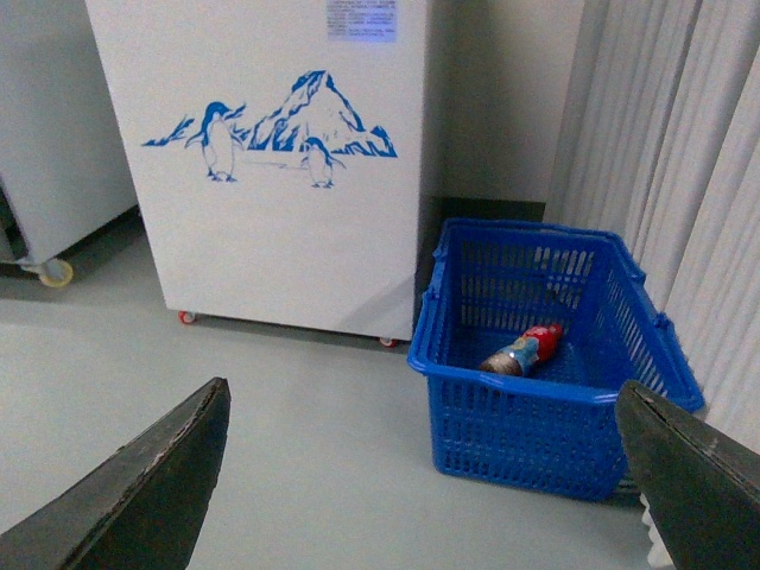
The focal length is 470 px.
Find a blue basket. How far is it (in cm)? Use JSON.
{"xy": [537, 431], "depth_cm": 60.3}
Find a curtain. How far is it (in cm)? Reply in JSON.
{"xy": [702, 178], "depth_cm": 53.9}
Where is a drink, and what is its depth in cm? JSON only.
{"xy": [523, 352], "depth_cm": 84.6}
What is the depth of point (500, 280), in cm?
91.9
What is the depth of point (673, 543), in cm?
8.4
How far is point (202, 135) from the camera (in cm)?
77.6
